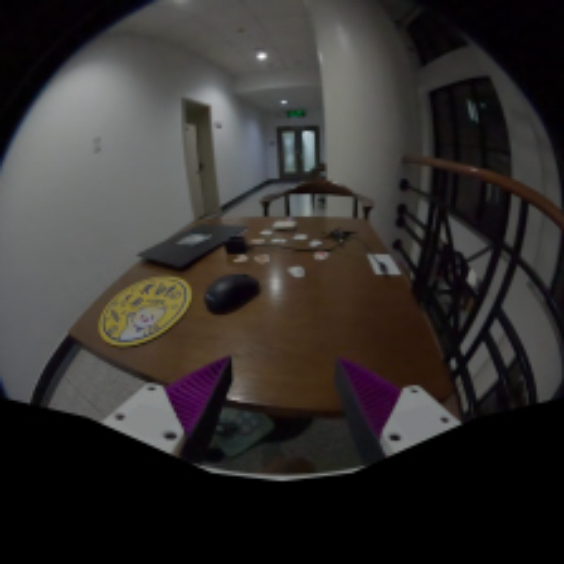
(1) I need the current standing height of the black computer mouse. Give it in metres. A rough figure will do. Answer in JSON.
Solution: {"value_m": 0.03}
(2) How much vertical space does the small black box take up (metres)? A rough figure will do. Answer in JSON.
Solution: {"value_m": 0.03}
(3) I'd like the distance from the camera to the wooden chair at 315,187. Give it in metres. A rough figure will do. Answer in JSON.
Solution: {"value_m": 1.37}
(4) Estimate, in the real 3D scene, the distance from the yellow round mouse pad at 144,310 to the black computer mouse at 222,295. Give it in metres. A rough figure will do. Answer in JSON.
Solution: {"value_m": 0.17}
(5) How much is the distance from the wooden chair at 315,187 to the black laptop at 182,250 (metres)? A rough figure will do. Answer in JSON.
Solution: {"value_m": 1.08}
